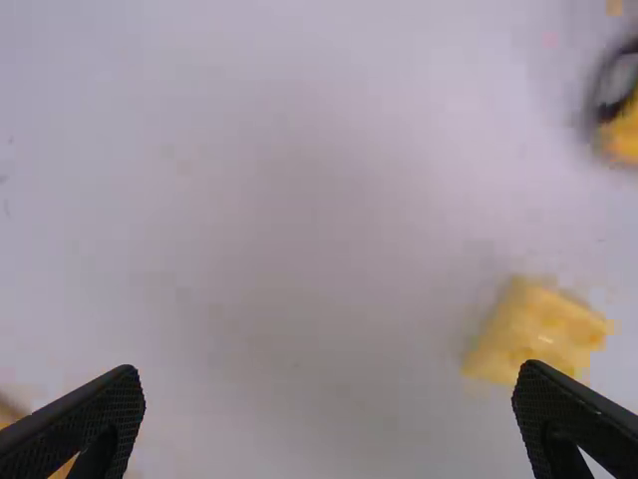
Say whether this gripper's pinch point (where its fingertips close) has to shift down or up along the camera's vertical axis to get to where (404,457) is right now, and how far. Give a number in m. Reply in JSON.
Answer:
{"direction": "down", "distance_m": 0.066}

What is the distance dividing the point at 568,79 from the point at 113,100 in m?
0.186

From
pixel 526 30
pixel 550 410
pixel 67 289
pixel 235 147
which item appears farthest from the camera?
pixel 67 289

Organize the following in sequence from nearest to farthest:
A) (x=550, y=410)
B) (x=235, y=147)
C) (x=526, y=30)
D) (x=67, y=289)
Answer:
(x=550, y=410)
(x=526, y=30)
(x=235, y=147)
(x=67, y=289)

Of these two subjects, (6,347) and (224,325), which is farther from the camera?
(6,347)

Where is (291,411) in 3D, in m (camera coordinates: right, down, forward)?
(-0.017, 0.082, 0.188)

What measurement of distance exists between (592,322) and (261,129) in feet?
0.479

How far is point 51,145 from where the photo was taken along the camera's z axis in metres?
0.183

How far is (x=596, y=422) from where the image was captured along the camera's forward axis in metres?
0.067

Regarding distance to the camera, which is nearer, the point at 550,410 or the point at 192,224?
the point at 550,410

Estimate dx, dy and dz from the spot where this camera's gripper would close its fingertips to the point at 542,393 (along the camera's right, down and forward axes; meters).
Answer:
(0.046, -0.002, -0.012)

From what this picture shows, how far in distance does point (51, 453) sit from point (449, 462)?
0.167 meters

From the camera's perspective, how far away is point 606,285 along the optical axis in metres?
0.151

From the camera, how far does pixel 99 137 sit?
178 millimetres

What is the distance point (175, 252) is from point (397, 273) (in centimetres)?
10.2

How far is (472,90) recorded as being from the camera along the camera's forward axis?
14.5 cm

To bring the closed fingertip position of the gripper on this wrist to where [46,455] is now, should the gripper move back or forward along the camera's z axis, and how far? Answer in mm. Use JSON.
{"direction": "back", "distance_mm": 31}

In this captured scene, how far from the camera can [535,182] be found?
0.148 m

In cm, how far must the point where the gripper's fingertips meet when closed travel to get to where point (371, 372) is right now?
8.7

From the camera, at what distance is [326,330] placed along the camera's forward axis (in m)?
0.176

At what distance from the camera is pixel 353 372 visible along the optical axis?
17.8 centimetres

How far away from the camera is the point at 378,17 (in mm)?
146

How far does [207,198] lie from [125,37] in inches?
3.02

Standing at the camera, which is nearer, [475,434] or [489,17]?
[489,17]

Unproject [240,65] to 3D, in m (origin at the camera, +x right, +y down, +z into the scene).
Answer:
(-0.036, -0.073, 0.159)

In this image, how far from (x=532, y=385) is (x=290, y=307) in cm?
11.0

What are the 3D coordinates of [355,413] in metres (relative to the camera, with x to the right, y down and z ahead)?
(0.013, 0.080, 0.182)
